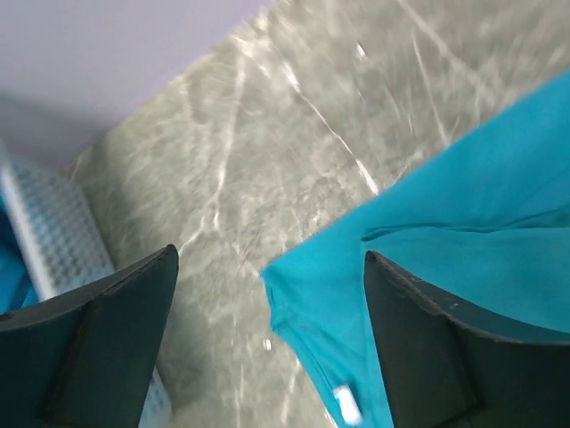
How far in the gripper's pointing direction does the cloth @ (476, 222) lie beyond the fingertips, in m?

That'd be 0.065 meters.

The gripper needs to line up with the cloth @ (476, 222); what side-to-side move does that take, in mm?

About 134 millimeters right, I think.

